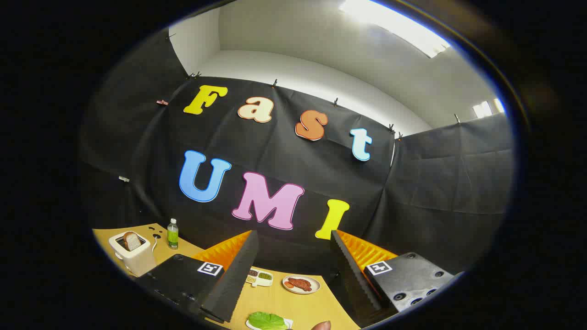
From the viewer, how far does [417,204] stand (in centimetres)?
68.4

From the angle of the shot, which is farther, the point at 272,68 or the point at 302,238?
the point at 272,68

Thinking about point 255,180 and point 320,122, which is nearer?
point 255,180

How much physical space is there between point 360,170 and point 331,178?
223 mm

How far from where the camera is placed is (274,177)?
0.817 m

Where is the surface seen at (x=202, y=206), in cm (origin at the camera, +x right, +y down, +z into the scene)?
(-53.5, 22.7, 70.9)

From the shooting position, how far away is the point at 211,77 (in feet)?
2.931

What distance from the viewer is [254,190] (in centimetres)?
78.0

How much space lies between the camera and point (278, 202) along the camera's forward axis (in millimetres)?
789

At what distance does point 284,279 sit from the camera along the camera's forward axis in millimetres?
554

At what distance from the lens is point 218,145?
2.609 feet

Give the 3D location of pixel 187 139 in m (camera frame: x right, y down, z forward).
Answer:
(-0.710, -0.237, 0.764)

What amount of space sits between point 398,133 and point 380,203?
0.837m

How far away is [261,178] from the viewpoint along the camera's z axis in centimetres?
80.0

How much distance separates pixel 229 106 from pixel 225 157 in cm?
42.2

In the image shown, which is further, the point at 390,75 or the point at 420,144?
the point at 390,75

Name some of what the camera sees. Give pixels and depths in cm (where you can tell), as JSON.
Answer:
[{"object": "small white tray", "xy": [288, 323]}, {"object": "round plate", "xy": [301, 284]}, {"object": "divided white dish", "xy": [259, 277], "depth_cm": 53.3}, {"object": "white toaster", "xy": [133, 254]}, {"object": "small green bottle", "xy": [172, 233]}, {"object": "leafy greens", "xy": [267, 320]}]

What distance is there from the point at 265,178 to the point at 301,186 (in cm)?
20.4
